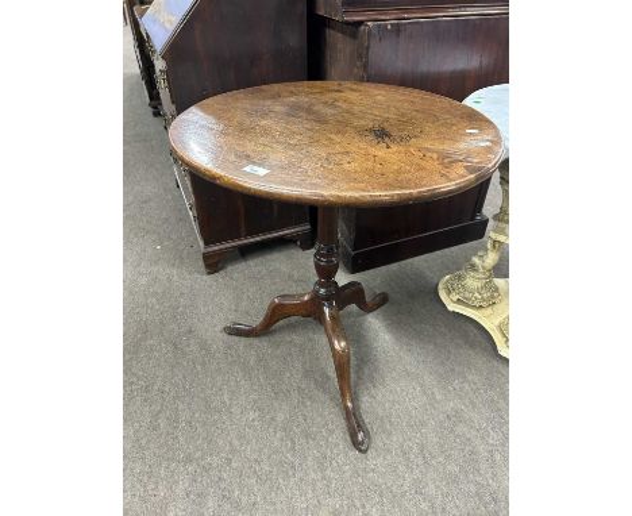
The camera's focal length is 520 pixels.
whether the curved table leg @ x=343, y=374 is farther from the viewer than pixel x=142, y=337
Nope
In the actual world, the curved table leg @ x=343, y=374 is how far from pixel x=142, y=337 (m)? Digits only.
0.63
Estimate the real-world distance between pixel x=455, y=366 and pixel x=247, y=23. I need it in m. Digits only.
1.14
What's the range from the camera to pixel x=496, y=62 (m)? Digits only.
1.64
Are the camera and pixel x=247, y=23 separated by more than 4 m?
Nope
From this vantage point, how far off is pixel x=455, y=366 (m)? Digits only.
1.48
